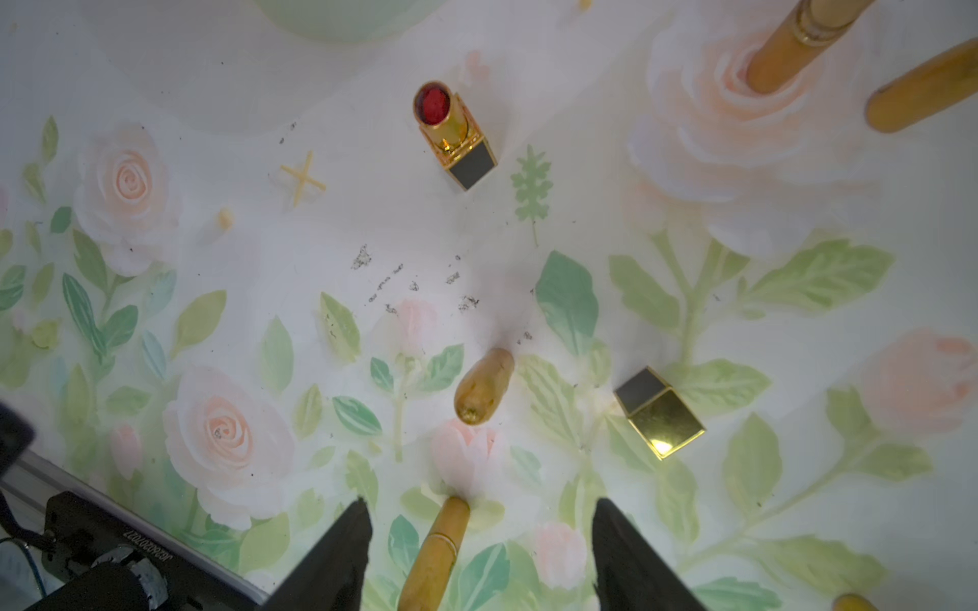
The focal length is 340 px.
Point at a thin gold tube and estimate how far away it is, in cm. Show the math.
Location: (434, 549)
Edges: (419, 550), (454, 565)
Apparent span = √((454 - 419)² + (565 - 550)²) = 38 px
True span ≈ 1.9 cm
Distance from the camera = focal length · true span / apparent span = 340 · 1.9 / 38 = 17.0 cm
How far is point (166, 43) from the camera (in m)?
0.22
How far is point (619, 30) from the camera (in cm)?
16.7
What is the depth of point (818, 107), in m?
0.15
